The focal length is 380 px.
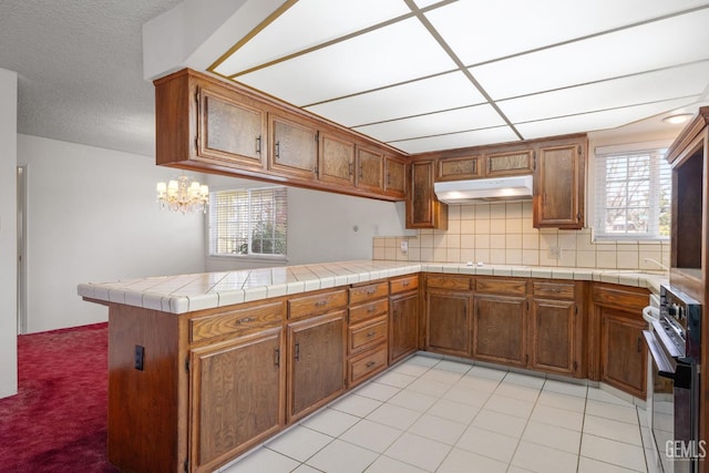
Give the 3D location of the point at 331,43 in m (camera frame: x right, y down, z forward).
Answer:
(-0.11, -0.92, 1.80)

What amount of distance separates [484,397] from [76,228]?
5.26 meters

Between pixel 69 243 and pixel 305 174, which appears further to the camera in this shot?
pixel 69 243

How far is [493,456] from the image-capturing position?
6.85 ft

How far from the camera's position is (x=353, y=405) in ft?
8.96

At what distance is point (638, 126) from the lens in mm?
3156

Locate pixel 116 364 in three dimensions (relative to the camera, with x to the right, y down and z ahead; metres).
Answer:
(-1.23, 0.67, 1.96)

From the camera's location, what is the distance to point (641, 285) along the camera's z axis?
267 cm

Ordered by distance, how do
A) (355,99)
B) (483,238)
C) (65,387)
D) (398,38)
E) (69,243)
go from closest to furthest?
1. (398,38)
2. (355,99)
3. (65,387)
4. (483,238)
5. (69,243)

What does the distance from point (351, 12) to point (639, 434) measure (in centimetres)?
286

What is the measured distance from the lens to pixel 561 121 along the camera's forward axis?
118 inches

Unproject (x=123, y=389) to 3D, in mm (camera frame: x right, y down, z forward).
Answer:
(-1180, 781, 1935)

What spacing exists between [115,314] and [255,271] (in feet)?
3.84

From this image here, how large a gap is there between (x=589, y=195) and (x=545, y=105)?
1382 mm

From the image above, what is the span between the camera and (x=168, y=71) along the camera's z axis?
210 cm

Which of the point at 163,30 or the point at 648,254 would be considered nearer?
the point at 163,30

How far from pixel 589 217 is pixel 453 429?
242 cm

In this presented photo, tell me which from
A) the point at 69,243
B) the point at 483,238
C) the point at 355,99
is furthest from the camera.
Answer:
the point at 69,243

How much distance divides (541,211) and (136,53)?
11.5ft

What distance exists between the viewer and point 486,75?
2.16m

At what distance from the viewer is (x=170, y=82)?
2.15 meters

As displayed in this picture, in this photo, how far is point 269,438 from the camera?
2180 mm
